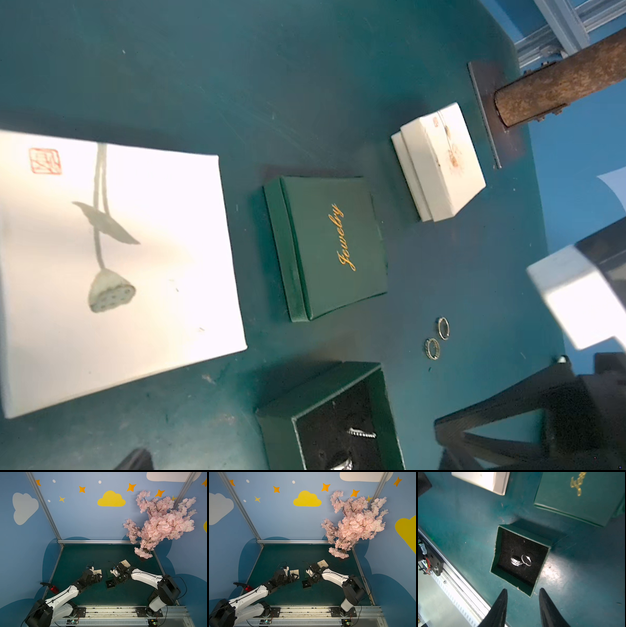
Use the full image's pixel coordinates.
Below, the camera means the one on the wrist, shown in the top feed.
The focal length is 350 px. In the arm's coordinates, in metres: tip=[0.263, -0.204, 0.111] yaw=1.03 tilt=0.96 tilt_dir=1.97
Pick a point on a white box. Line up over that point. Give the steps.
White box: pixel (103, 265)
Where the gripper would land: (163, 399)
Gap right in the image: about -0.040 m
Gap up in the image: about 0.051 m
Image right, in the arm's axes = (cos(yaw), sin(yaw)) = (cos(1.03), sin(1.03)) = (0.515, 0.857)
Image up, in the arm's axes = (-sin(yaw), cos(yaw)) = (-0.857, 0.515)
Move = gap right * image right + gap up * image up = -0.040 * (0.515, 0.857) + 0.051 * (-0.857, 0.515) = (-0.064, -0.008) m
New position = tip + move = (0.263, -0.204) + (-0.064, -0.008) = (0.199, -0.212) m
Length of the move = sqrt((-0.064)^2 + (-0.008)^2) = 0.064 m
Lined up before moving (within 0.02 m)? 0.064 >= 0.02, so no
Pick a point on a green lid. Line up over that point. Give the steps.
Green lid: pixel (331, 242)
Where the gripper would land: (163, 399)
Gap right in the image: about 0.091 m
Gap up in the image: about 0.082 m
Image right, in the arm's axes = (cos(yaw), sin(yaw)) = (cos(1.03), sin(1.03)) = (0.515, 0.857)
Image up, in the arm's axes = (-sin(yaw), cos(yaw)) = (-0.857, 0.515)
Move = gap right * image right + gap up * image up = 0.091 * (0.515, 0.857) + 0.082 * (-0.857, 0.515) = (-0.023, 0.120) m
New position = tip + move = (0.263, -0.204) + (-0.023, 0.120) = (0.240, -0.084) m
Length of the move = sqrt((-0.023)^2 + 0.120^2) = 0.122 m
Lined up before moving (within 0.02 m)? 0.122 >= 0.02, so no
